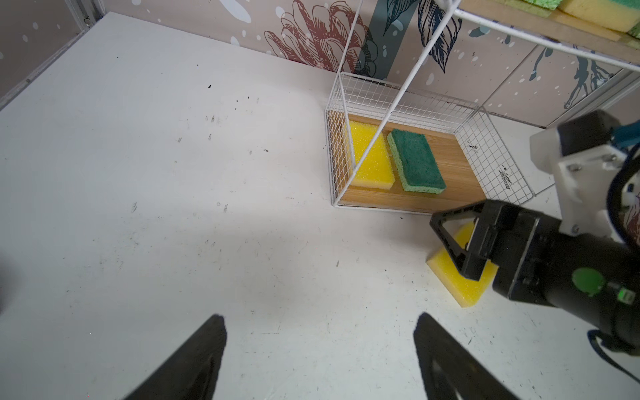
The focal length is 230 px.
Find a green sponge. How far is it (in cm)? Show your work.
Location: (415, 166)
Edges: (401, 130), (427, 193)
Size in the image = √((427 - 401)² + (193 - 130)²) = 68 px
True size ≈ 11.9 cm
Depth = focal length · true size / size in the image = 230 · 11.9 / 68 = 40.2 cm
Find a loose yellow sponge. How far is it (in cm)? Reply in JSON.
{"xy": [460, 291], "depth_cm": 29.7}
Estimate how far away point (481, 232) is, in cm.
18.7
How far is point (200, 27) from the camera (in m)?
0.479
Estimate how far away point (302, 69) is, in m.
0.496
